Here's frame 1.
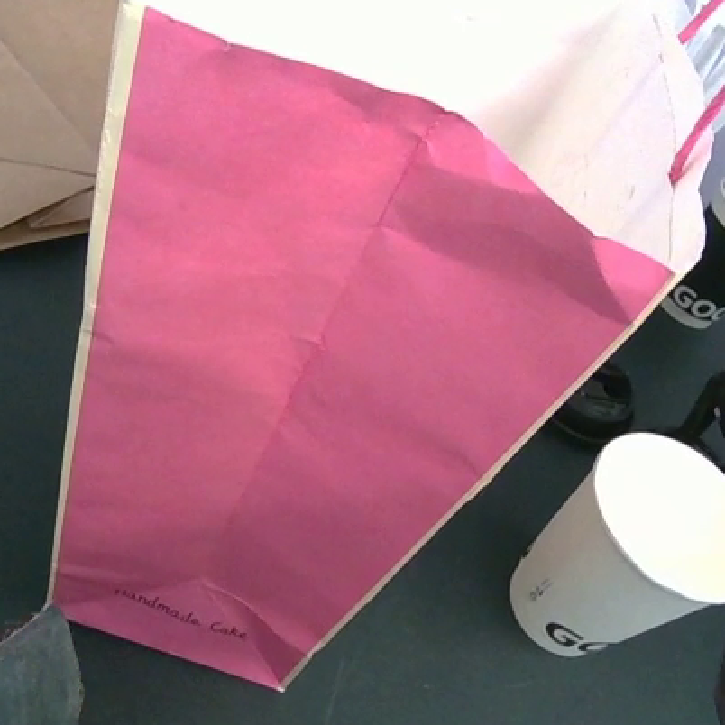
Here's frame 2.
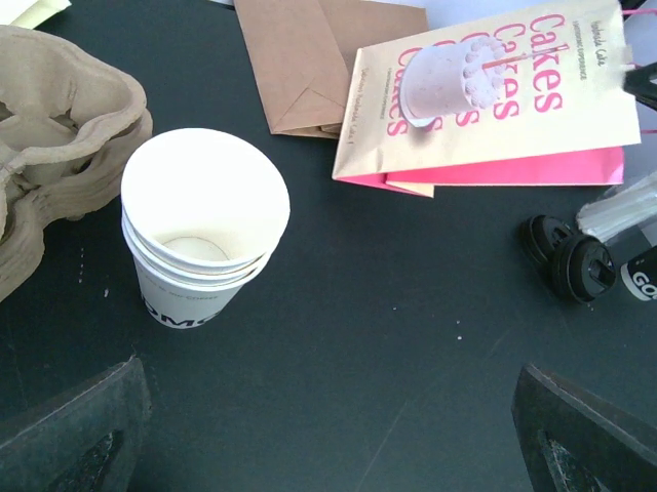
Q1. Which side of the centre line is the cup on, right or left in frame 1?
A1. right

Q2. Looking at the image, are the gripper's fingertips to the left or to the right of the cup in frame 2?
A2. right

